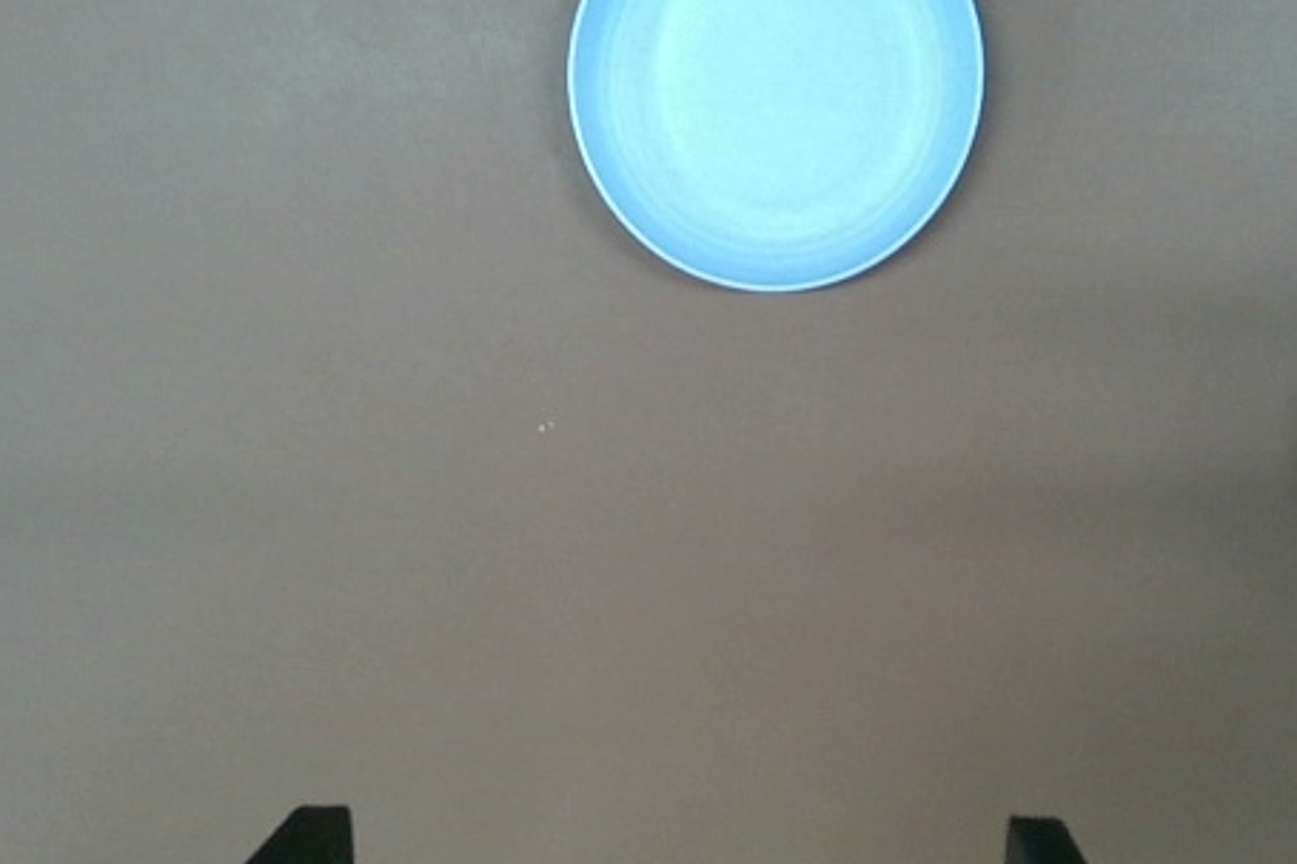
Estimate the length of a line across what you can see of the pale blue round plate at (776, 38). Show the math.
True size: about 19.8 cm
Opposite edges: (571, 74), (982, 74)
Apparent size = 982 - 571 = 411 px
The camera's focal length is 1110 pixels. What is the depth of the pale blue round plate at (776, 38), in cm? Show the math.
Distance = focal length * true size / apparent size = 1110 * 19.8 / 411 = 53.5 cm
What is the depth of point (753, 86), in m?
0.546
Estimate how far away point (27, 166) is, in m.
0.582
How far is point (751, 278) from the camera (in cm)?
55.8
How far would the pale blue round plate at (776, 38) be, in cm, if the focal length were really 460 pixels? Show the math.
Distance = focal length * true size / apparent size = 460 * 19.8 / 411 = 22.2 cm
